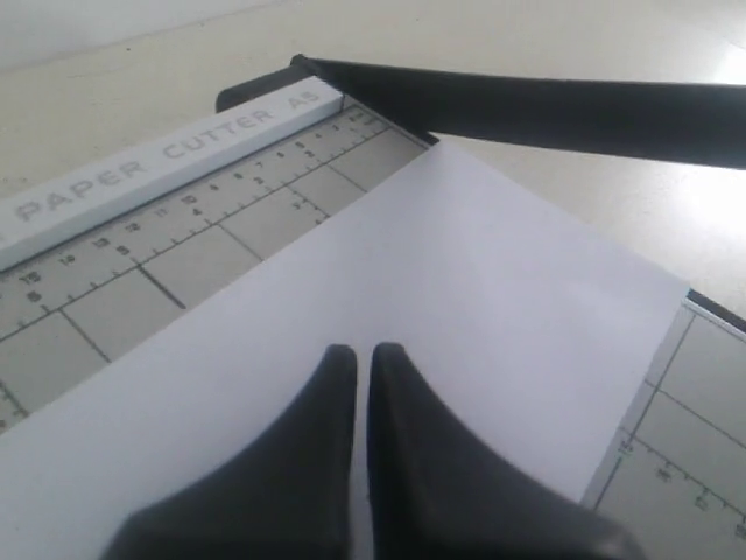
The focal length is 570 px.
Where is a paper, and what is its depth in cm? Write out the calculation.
Pixel: (532, 321)
Opposite edges: (104, 370), (679, 301)
Span in the image = √((679 - 104)² + (370 - 301)²) = 579 px
Physical span ≈ 17.4 cm
Distance from the camera = focal length × physical span / span in the image = 570 × 17.4 / 579 = 17.1 cm
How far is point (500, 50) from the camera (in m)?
0.39
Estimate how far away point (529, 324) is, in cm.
17.4
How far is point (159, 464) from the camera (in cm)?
12.6
